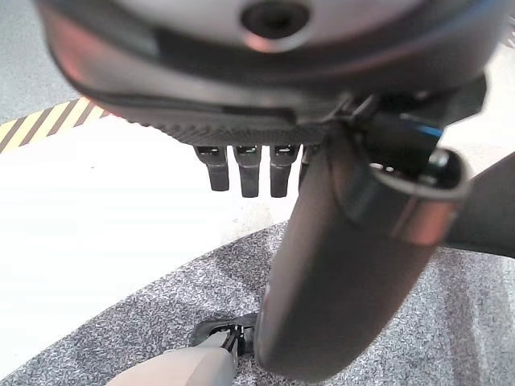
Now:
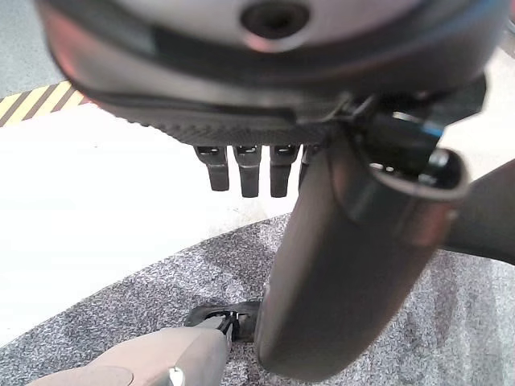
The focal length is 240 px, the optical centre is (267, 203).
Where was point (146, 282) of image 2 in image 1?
[148, 300]
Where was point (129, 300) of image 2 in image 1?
[132, 319]
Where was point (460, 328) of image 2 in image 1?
[473, 327]
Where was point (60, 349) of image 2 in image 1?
[67, 373]
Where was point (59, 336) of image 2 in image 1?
[65, 360]
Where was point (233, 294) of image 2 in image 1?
[237, 307]
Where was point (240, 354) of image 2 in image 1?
[248, 368]
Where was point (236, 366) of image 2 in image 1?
[245, 380]
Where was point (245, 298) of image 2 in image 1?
[249, 310]
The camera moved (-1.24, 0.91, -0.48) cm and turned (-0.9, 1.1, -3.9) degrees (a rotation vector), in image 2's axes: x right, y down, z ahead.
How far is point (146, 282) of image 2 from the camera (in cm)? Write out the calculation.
Same point in image 1: (148, 300)
Lens distortion: small
Corrected for the turn = (148, 300) rotated by (0.9, -1.1, 3.9) degrees = (137, 288)
Parallax in x = 137 − 146 = -9 px, too small to triangulate
Depth ≈ 44.9 cm
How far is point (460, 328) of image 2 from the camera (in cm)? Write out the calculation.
Same point in image 1: (473, 327)
Lens distortion: small
Corrected for the turn = (473, 327) rotated by (0.9, -1.1, 3.9) degrees = (455, 334)
Parallax in y = 334 − 328 = 6 px, too small to triangulate
Depth ≈ 51.7 cm
